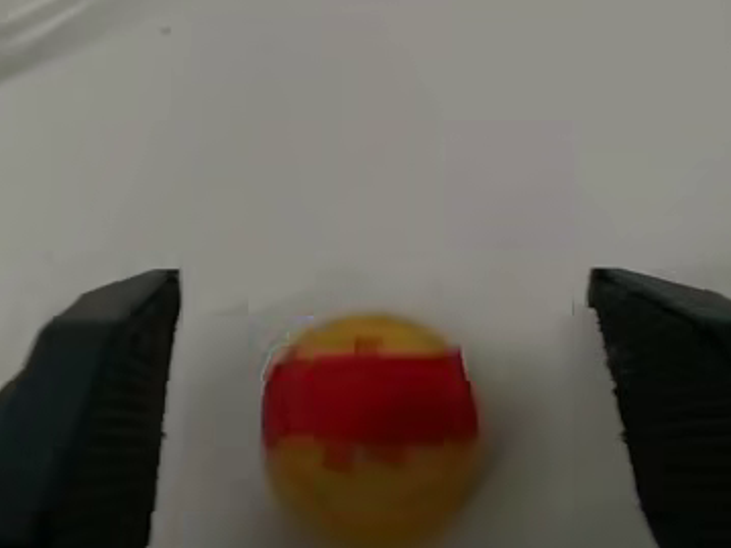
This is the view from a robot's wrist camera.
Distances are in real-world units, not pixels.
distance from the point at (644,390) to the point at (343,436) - 3.4 cm.
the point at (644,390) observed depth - 9.0 cm.
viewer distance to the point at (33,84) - 16.2 cm.
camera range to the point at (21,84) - 16.2 cm.
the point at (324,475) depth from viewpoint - 9.6 cm.
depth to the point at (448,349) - 10.5 cm.
